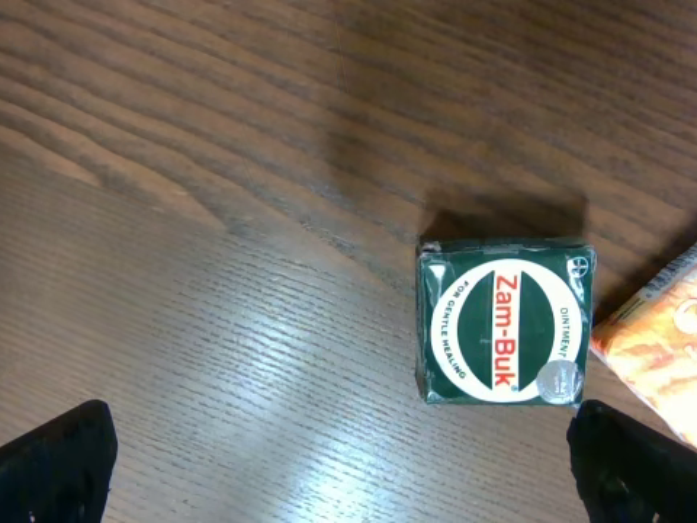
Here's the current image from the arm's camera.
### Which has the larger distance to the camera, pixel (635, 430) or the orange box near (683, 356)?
the orange box near (683, 356)

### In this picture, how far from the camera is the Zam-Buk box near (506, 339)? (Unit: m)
roughly 0.176 meters

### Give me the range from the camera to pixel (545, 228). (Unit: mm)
roughly 193 millimeters

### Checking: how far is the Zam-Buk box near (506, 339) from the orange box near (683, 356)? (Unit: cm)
roughly 6.2 centimeters

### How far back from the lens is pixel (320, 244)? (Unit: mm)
roughly 202 millimeters

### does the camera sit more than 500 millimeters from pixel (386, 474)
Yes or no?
no

